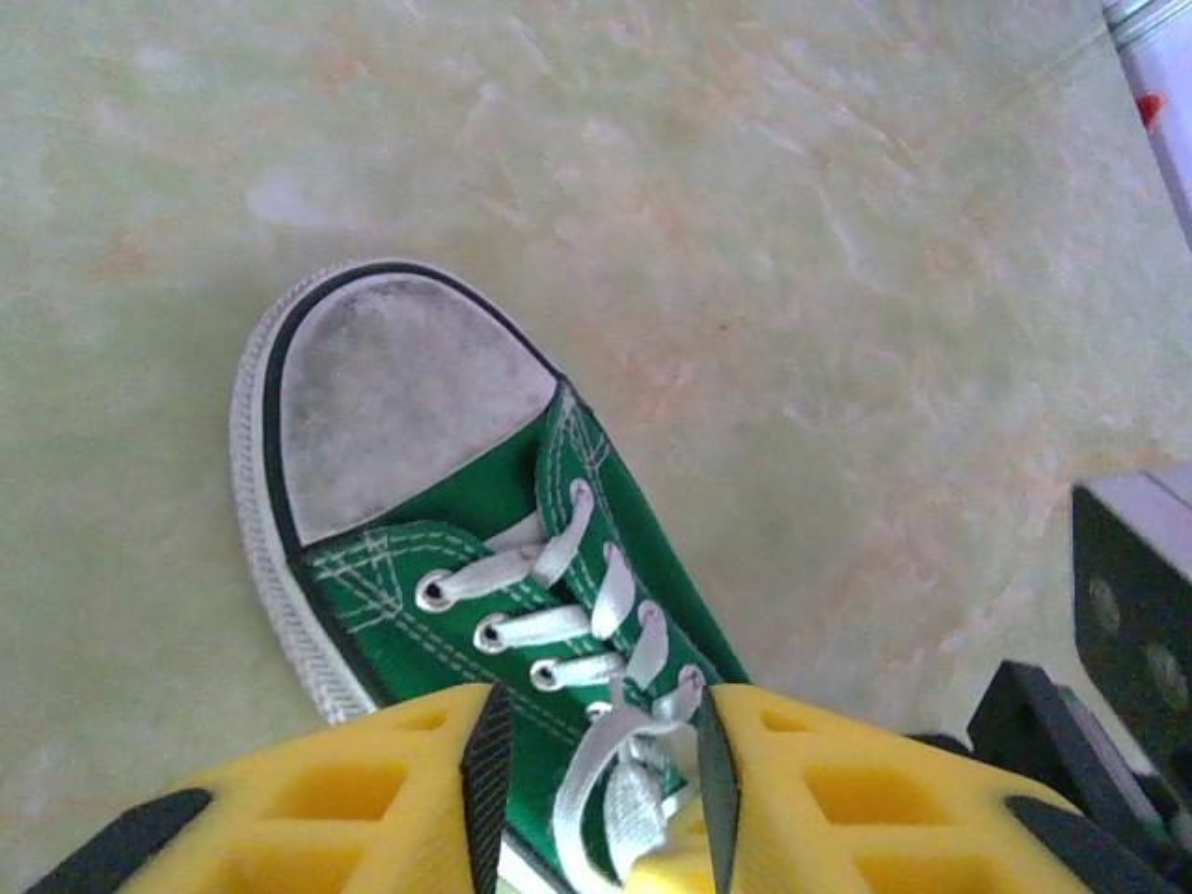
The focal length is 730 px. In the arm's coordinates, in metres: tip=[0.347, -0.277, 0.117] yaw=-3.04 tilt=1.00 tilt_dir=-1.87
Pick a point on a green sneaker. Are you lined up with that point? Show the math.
Green sneaker: at (449, 529)
Spot straight below the gripper: (391, 699)
Gap right in the image ≈ -0.003 m
Gap up in the image ≈ 0.033 m
Image right, in the arm's axes = (cos(yaw), sin(yaw)) = (cos(-3.04), sin(-3.04)) = (-0.995, -0.101)
Image up, in the arm's axes = (-sin(yaw), cos(yaw)) = (0.101, -0.995)
Move = gap right × image right + gap up × image up = -0.003 × (-0.995, -0.101) + 0.033 × (0.101, -0.995) = (0.006, -0.033) m
New position = tip + move = (0.347, -0.277) + (0.006, -0.033) = (0.353, -0.310) m
Distance to move = √(0.006² + (-0.033)²) = 0.034 m
Lined up (within 0.02 m)? 0.034 ≥ 0.02, so no
